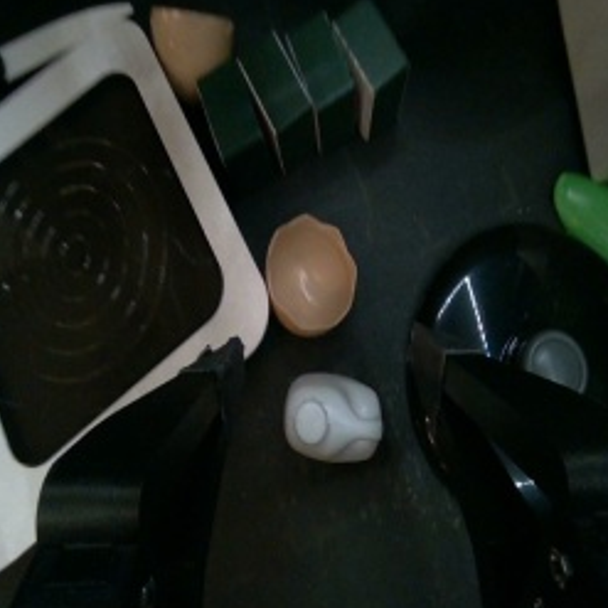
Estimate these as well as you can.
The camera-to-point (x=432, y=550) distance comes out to 0.180 metres.
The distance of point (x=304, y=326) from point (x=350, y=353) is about 0.029 metres.
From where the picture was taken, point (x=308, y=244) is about 0.183 metres away.
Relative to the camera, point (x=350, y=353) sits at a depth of 0.194 metres.
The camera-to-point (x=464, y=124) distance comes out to 0.206 metres.
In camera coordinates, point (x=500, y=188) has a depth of 0.200 metres.
